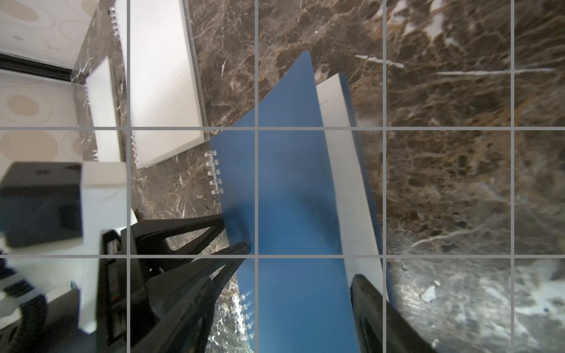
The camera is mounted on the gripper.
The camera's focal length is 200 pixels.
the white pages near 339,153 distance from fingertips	0.089 meters.
